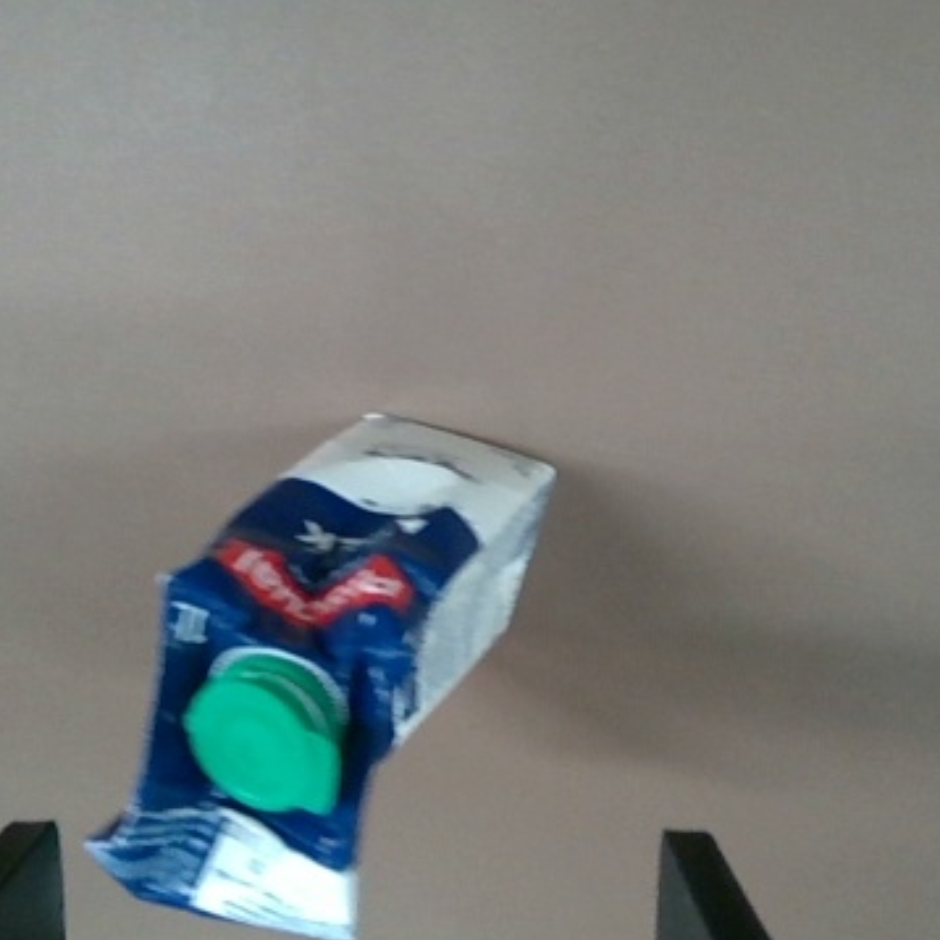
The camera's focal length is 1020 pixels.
fingers to the green cap how far
Use cm. Answer in JSON.
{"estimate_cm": 4.5}
